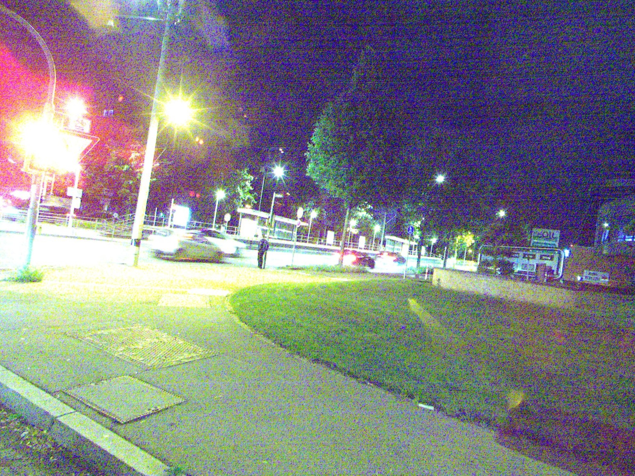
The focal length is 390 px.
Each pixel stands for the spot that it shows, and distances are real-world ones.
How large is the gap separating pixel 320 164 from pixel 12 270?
56.3ft

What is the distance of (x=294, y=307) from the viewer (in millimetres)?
7277

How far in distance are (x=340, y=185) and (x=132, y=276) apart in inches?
728

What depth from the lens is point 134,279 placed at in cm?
1025

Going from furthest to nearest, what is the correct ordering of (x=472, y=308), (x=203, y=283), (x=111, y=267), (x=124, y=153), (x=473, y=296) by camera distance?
(x=124, y=153) > (x=111, y=267) > (x=203, y=283) > (x=473, y=296) > (x=472, y=308)

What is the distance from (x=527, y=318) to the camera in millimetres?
6065

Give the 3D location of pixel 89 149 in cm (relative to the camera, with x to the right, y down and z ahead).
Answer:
(-524, -195, 932)

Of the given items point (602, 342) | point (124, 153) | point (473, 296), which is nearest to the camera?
point (602, 342)

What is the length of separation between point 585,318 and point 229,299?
6795mm

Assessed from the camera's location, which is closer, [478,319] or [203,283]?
[478,319]

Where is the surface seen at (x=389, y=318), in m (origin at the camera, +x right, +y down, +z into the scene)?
(1.16, 1.24, 6.21)

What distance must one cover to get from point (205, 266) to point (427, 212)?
2526 centimetres

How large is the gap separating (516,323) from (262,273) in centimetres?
1155

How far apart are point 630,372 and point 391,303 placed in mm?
3446

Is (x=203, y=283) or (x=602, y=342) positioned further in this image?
(x=203, y=283)

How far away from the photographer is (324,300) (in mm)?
7610

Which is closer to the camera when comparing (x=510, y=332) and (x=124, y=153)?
(x=510, y=332)

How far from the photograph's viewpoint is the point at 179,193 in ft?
236

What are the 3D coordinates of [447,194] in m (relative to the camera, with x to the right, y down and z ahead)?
(11.48, -3.71, 34.24)

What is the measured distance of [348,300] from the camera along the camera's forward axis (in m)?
7.40

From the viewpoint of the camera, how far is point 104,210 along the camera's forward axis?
62.6m

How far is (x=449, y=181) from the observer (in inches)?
1395

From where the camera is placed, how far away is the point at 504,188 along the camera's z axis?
59847mm
